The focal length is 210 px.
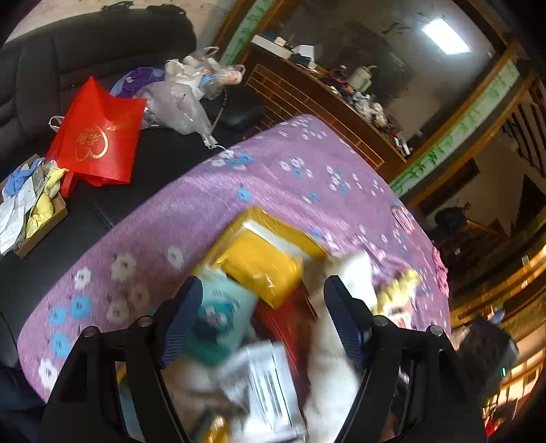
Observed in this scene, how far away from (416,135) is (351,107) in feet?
1.69

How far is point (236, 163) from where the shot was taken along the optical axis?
0.29 m

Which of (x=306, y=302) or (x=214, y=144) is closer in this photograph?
(x=306, y=302)

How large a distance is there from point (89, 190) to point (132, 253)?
1.517 feet

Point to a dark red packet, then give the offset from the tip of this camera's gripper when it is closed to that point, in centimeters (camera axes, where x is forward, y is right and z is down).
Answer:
(287, 320), offset (4.1, 2.1, 5.1)

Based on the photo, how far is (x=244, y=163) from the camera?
0.969 feet

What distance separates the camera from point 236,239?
0.19m

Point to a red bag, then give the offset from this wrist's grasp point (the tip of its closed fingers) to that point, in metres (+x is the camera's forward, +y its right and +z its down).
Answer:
[99, 140], offset (0.249, -0.413, -0.246)

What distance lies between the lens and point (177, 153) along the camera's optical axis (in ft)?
2.22

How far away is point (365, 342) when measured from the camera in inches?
2.56

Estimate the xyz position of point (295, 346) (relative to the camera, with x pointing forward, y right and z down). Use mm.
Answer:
(156, 27, 104)

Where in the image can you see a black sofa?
(68, 58)

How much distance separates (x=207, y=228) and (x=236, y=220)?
0.109 feet

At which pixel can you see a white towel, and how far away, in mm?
[338, 361], 136 mm

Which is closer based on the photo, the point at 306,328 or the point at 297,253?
the point at 306,328

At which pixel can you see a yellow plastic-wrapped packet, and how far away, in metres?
(263, 262), 0.187 metres

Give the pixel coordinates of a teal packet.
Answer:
(222, 314)

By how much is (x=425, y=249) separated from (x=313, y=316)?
705 mm

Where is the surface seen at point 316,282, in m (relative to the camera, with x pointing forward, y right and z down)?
(0.221, 0.058, 0.064)

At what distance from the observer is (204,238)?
0.671 ft

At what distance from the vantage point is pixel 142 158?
1.901ft

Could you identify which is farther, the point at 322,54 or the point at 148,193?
the point at 322,54

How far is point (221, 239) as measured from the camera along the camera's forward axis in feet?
0.61
